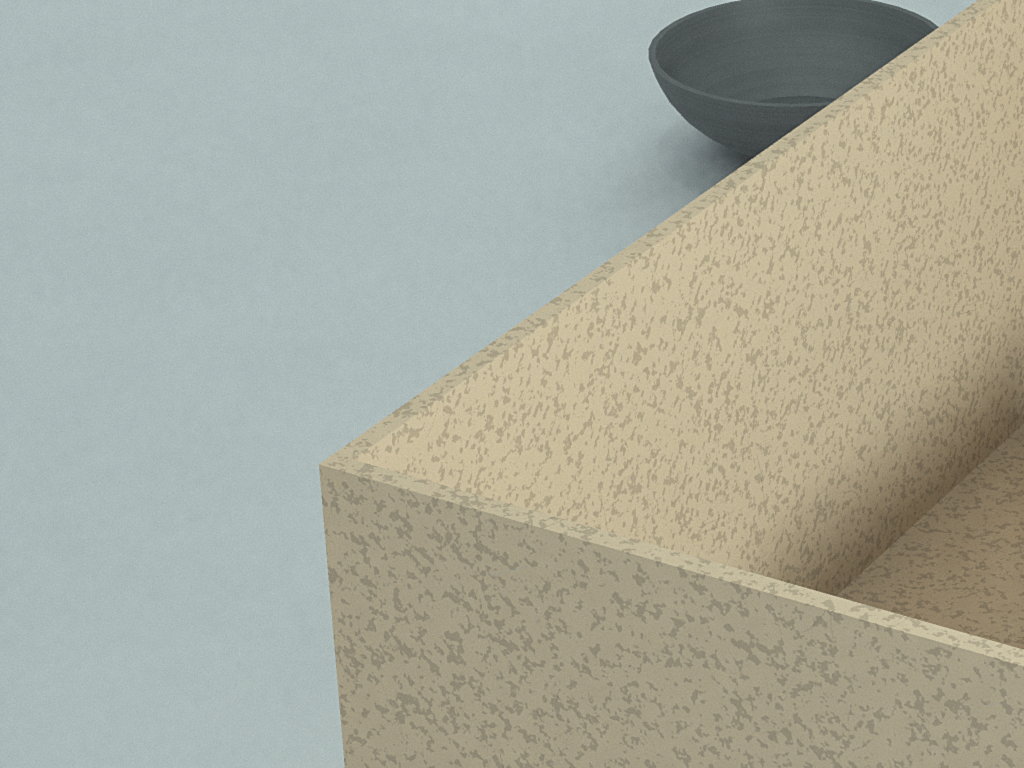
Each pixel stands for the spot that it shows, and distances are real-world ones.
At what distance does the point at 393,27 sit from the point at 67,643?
544 millimetres

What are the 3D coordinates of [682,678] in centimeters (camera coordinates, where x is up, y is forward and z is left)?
(-7.0, 81.6, -4.0)

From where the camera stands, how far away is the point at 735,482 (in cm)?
103.5

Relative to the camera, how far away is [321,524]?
1.18m

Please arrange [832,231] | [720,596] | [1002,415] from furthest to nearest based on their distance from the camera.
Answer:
[1002,415], [832,231], [720,596]

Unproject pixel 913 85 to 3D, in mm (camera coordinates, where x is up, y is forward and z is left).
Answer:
(93, 1077, -126)

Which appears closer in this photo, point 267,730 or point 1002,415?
point 267,730

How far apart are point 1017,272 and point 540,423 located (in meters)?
0.30

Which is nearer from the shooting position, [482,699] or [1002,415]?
[482,699]

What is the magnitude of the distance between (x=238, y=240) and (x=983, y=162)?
0.37 metres

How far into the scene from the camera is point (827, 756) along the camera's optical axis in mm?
801

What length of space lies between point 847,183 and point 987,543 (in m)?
0.15

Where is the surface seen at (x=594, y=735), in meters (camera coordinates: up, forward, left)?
(-0.086, 0.841, -0.020)

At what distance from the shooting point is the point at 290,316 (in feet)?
4.34

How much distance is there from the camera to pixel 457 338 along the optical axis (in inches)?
51.14

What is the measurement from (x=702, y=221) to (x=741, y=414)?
74 millimetres

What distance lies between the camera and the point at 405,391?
4.141ft

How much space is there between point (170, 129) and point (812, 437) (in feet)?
1.65

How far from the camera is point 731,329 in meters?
1.01

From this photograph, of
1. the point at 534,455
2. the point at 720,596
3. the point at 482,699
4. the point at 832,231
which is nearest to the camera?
the point at 720,596

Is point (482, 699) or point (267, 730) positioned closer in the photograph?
point (482, 699)

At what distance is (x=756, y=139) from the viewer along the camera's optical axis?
140.1 cm

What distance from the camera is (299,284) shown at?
1348 millimetres
